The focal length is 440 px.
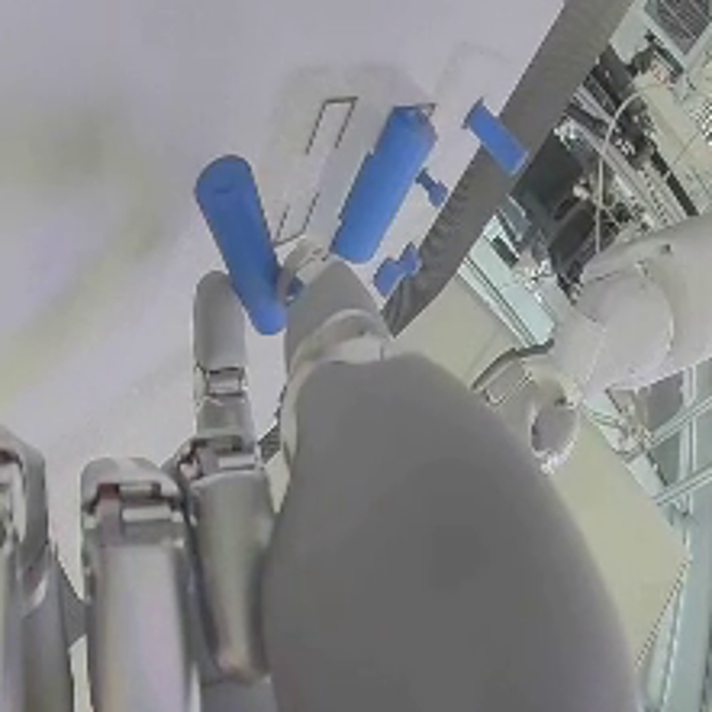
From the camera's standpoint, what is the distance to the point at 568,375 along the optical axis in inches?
14.12

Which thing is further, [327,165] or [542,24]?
[542,24]

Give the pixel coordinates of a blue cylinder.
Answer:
(236, 227)

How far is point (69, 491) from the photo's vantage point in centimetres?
17.9

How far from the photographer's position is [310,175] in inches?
6.32

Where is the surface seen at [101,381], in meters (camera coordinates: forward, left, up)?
(0.152, 0.100, -0.007)

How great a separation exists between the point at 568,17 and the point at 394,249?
23.5 cm

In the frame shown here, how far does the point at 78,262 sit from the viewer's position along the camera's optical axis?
0.108 metres

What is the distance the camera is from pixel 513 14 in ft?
0.757

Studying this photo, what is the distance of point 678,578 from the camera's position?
3.830ft

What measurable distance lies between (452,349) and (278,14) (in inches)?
44.05

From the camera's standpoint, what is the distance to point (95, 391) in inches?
5.96

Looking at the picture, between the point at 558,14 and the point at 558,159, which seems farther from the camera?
the point at 558,159

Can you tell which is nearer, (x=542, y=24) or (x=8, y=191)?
(x=8, y=191)

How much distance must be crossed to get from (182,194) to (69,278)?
4.0 cm

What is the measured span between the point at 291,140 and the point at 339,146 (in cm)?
2.0

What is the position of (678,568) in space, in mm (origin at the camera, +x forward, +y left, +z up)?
(1180, -1108, -538)

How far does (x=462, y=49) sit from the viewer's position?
0.210 metres
